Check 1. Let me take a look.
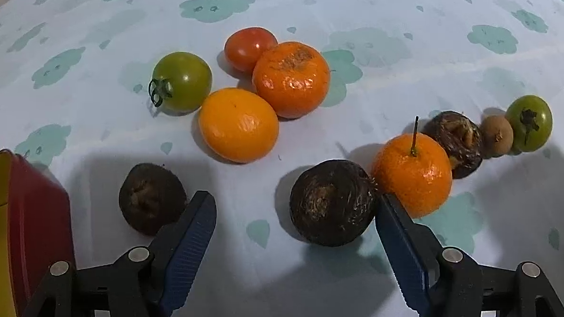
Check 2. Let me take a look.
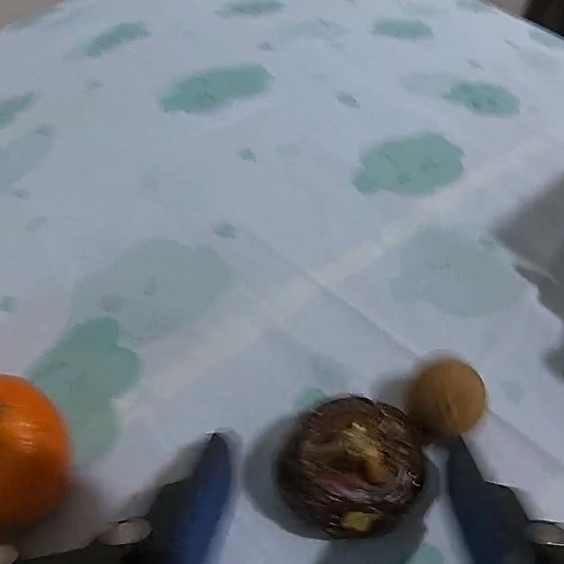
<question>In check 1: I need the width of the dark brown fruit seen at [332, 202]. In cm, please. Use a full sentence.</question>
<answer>The breadth of the dark brown fruit seen at [332, 202] is about 3.9 cm.</answer>
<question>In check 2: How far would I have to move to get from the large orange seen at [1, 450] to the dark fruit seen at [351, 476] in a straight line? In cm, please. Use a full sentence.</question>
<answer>The 3D distance between the large orange seen at [1, 450] and the dark fruit seen at [351, 476] comes to 8.6 cm.</answer>
